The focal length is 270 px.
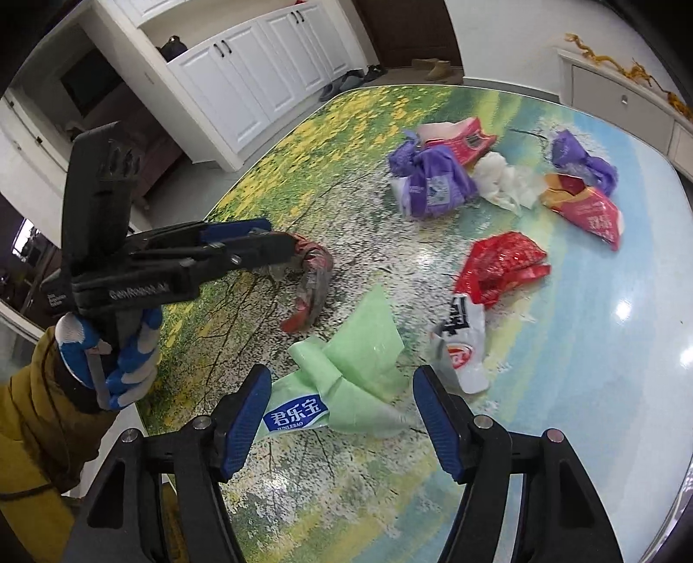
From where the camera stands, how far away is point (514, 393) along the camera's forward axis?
11.0 cm

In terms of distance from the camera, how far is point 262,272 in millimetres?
220

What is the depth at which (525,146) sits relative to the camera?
17.9 cm

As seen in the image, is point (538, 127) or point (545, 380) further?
point (538, 127)

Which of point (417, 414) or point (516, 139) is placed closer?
point (417, 414)

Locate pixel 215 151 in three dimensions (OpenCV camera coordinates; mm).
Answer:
(-840, -992, 1413)

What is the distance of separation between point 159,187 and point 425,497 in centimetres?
355.2

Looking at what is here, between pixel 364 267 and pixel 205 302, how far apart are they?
15.8cm

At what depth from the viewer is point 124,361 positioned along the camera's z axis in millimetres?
142

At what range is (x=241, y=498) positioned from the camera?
0.133m

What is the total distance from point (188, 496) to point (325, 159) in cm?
31.6

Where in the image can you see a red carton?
[584, 212]

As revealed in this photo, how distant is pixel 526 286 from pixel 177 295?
189mm

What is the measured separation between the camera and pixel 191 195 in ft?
5.496

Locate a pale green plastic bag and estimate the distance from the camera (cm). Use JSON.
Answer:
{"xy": [355, 368], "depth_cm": 12.0}

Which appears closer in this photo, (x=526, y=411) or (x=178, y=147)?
(x=526, y=411)

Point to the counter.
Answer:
[584, 389]

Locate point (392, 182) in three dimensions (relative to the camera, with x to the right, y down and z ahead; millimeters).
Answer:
(35, -84, 173)

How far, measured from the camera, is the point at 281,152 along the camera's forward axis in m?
0.337

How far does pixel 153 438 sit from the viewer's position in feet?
0.211

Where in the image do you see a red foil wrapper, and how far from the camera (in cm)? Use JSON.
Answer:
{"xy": [497, 264], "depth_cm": 12.4}
